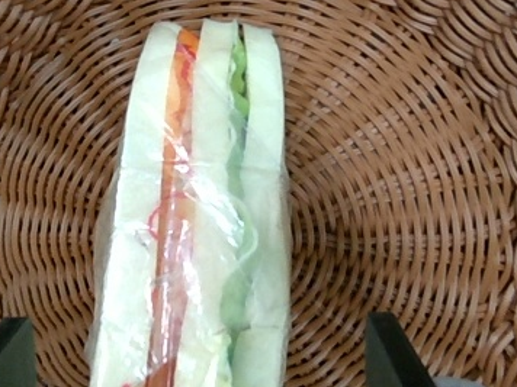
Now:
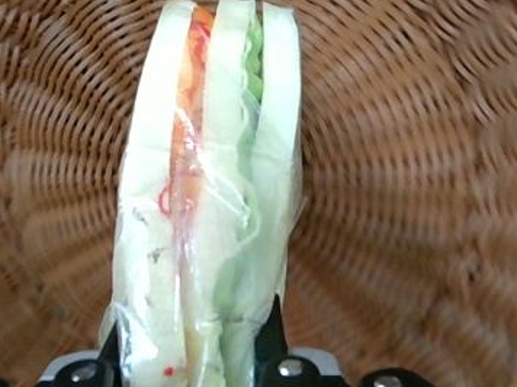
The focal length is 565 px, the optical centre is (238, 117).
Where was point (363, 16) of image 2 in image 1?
[394, 69]
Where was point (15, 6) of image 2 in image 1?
[5, 45]
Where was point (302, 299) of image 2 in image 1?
[318, 373]
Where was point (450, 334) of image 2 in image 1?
out of view
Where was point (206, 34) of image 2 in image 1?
moved
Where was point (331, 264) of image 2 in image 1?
[351, 336]
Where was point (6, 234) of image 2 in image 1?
out of view
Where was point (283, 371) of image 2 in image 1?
on the gripper
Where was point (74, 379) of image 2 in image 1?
on the gripper
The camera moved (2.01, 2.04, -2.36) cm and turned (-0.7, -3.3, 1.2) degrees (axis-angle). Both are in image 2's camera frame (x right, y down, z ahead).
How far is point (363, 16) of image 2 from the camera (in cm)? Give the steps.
Match in image 1: (394, 69)
Lens distortion: small
Corrected for the turn = (394, 69) rotated by (0.7, 3.3, -1.2) degrees = (429, 57)
Parallax in x = 429 - 363 = 66 px
Pixels from centre = 429 - 238 = 191 px
Depth = (focal length * move right - pixels from centre * move ahead) / parallax = (565 * 2.01 - 191 * (-2.36)) / 66 = (1135.65 - (-450.76)) / 66 = 1586.41 / 66 = 24.0 cm
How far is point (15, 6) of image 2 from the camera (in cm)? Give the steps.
Match in image 1: (5, 45)
Lens distortion: small
Corrected for the turn = (5, 45) rotated by (0.7, 3.3, -1.2) degrees = (40, 44)
Parallax in y = 44 - 6 = 38 px
Pixels from centre = 44 - 117 = -73 px
Depth = (focal length * move down - pixels from centre * move ahead) / parallax = (565 * 2.04 - (-73) * (-2.36)) / 38 = (1152.6 - 172.28) / 38 = 980.32 / 38 = 25.8 cm
